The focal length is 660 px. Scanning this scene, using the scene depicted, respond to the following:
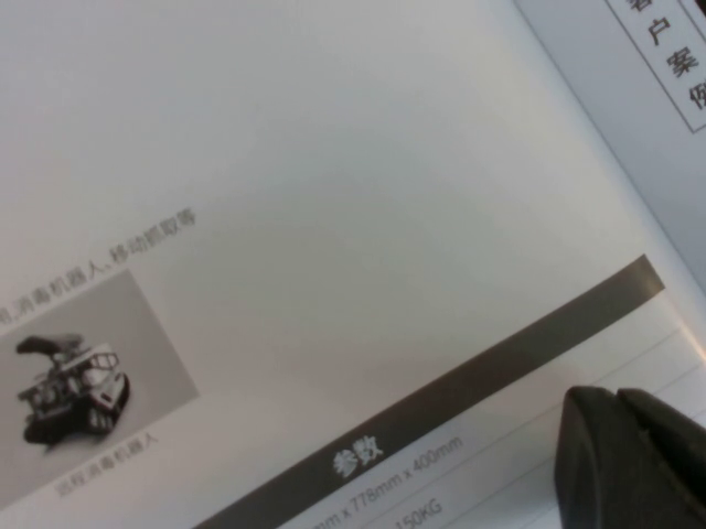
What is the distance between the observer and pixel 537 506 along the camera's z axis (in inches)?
4.74

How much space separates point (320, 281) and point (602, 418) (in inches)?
2.09

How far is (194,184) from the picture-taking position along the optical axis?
0.124 m

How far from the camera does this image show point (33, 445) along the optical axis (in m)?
0.117

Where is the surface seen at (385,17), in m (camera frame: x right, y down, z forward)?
(0.007, -0.051, 0.133)

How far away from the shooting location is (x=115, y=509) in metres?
0.116

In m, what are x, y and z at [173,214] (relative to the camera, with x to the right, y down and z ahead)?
(-0.032, -0.011, 0.123)

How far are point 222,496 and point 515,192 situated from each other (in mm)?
78

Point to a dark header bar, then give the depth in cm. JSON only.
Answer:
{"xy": [441, 408], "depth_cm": 12.1}

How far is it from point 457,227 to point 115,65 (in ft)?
0.234

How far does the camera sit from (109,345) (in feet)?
0.392

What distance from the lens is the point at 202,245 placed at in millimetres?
123

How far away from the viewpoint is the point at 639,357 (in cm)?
12.7

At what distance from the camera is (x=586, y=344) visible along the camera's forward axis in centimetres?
12.6
